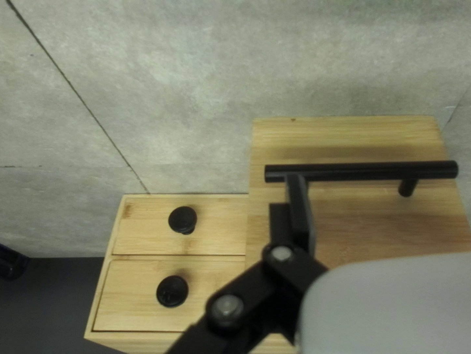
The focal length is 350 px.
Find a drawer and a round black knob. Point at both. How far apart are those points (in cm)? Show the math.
Drawer: pixel (146, 236), depth ≈ 40.0 cm
Round black knob: pixel (183, 216), depth ≈ 38.7 cm
Offset in the image plane ≈ 5.1 cm
Depth offset = 40.0 - 38.7 = 1.3 cm
Distance = √(offset in the image plane² + depth offset²) = √(5.1² + 1.3²) = 5.3 cm
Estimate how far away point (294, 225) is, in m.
0.12
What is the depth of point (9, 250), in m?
0.60
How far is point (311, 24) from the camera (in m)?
0.23
